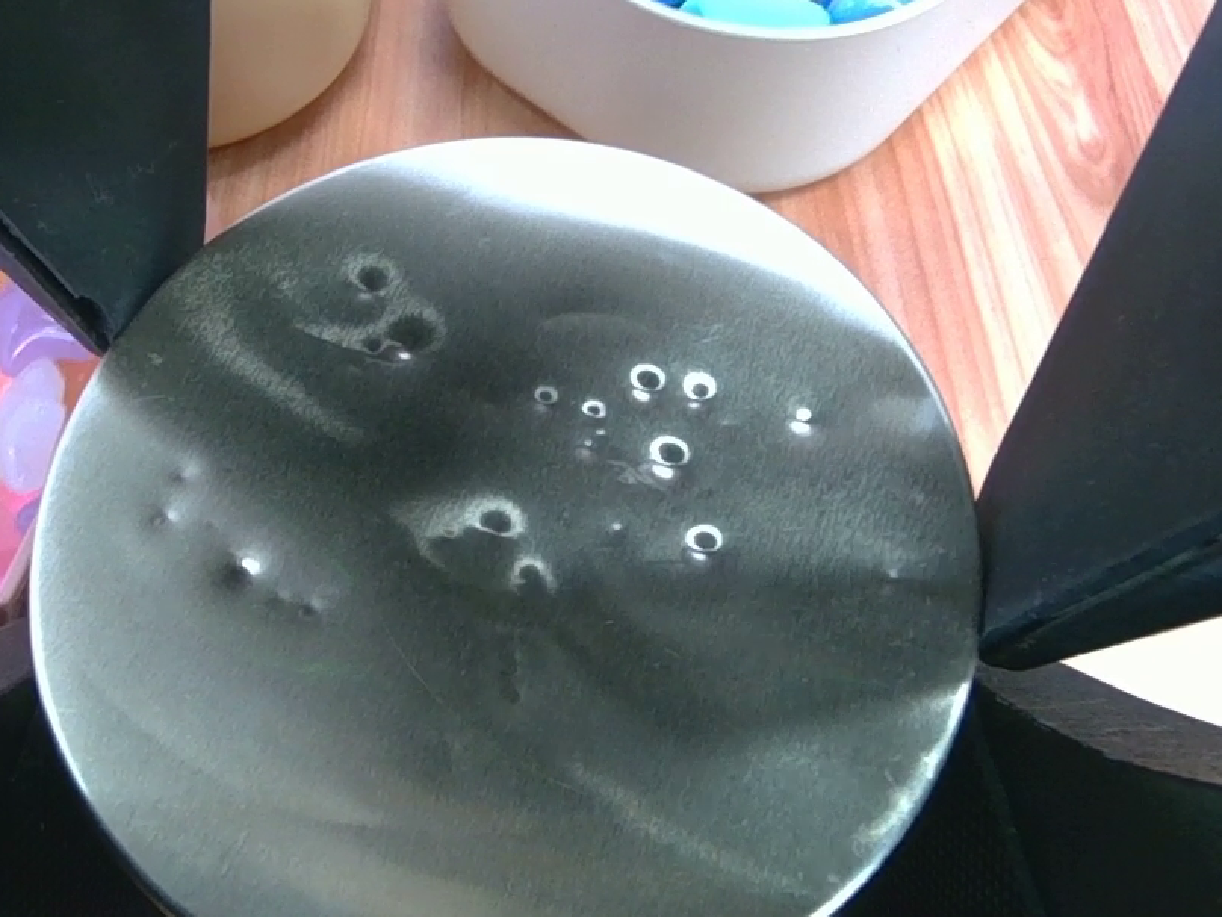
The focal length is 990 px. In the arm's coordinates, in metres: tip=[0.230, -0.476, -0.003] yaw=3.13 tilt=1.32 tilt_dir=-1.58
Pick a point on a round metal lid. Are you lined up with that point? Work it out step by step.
Round metal lid: pixel (510, 622)
Going straight down, the gripper lands at: (507, 552)
Offset right in the picture ≈ 0.002 m
Offset up in the picture ≈ -0.029 m
Picture right, in the arm's axes = (cos(yaw), sin(yaw)) = (cos(3.13), sin(3.13)) = (-1.000, 0.012)
Picture up, in the arm's axes = (-sin(yaw), cos(yaw)) = (-0.012, -1.000)
Move = offset right × picture right + offset up × picture up = 0.002 × (-1.000, 0.012) + (-0.029) × (-0.012, -1.000) = (-0.002, 0.029) m
Goal = tip + move = (0.230, -0.476) + (-0.002, 0.029) = (0.228, -0.447) m
Distance to move = √((-0.002)² + 0.029²) = 0.029 m
Lined up (within 0.02 m)? 0.029 ≥ 0.02, so no
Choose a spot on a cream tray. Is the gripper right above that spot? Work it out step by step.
Cream tray: pixel (713, 90)
Going straight down, the gripper lands at: (507, 552)
Offset right in the picture ≈ 0.032 m
Offset up in the picture ≈ 0.066 m
Picture right, in the arm's axes = (cos(yaw), sin(yaw)) = (cos(3.13), sin(3.13)) = (-1.000, 0.012)
Picture up, in the arm's axes = (-sin(yaw), cos(yaw)) = (-0.012, -1.000)
Move = offset right × picture right + offset up × picture up = 0.032 × (-1.000, 0.012) + 0.066 × (-0.012, -1.000) = (-0.033, -0.066) m
Goal = tip + move = (0.230, -0.476) + (-0.033, -0.066) = (0.197, -0.542) m
Distance to move = √((-0.033)² + (-0.066)²) = 0.074 m
Lined up (within 0.02 m)? 0.074 ≥ 0.02, so no
